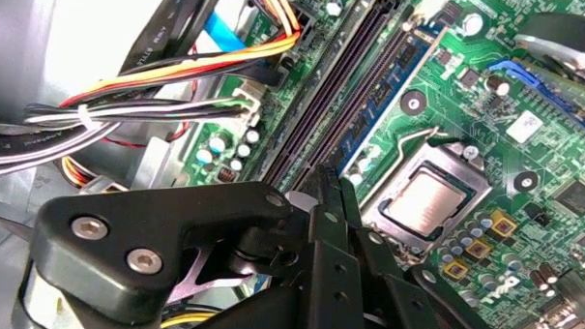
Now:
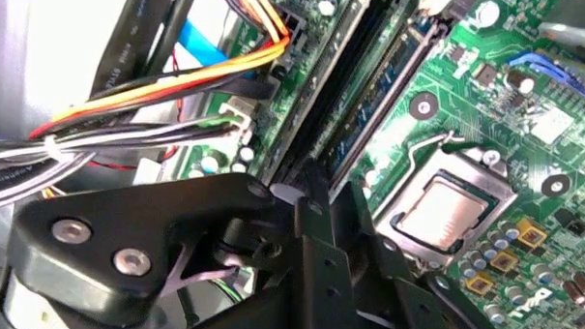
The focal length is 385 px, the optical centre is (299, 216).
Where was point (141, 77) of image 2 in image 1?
[169, 58]
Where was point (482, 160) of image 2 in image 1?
[462, 154]
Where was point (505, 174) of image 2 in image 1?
[482, 168]
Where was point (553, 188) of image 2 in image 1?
[524, 183]
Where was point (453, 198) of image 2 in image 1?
[435, 188]
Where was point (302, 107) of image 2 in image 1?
[306, 97]
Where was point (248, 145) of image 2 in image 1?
[255, 128]
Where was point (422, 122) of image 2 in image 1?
[411, 117]
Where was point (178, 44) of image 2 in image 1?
[203, 31]
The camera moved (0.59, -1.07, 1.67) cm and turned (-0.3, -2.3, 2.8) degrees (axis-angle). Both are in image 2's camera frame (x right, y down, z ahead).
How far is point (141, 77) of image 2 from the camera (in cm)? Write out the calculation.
Match in image 1: (169, 58)
Lens distortion: small
With the camera's turn undone = (169, 58) rotated by (0.3, 2.3, -2.8) degrees = (178, 64)
Parallax in x = 178 - 141 = 37 px
Pixels from centre = 178 - 299 = -121 px
Depth = (focal length * move right - pixels from centre * move ahead) / parallax = (385 * 0.59 - (-121) * 1.67) / 37 = (227.15 - (-202.07)) / 37 = 429.22 / 37 = 11.6 cm
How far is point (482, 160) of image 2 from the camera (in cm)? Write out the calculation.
Match in image 1: (462, 154)
Lens distortion: small
With the camera's turn undone = (462, 154) rotated by (0.3, 2.3, -2.8) degrees = (477, 142)
Parallax in y = 142 - 160 = -18 px
Pixels from centre = 142 - 216 = -74 px
Depth = (focal length * move down - pixels from centre * move ahead) / parallax = (385 * (-1.07) - (-74) * 1.67) / (-18) = (-411.95 - (-123.58)) / (-18) = -288.37 / (-18) = 16.0 cm
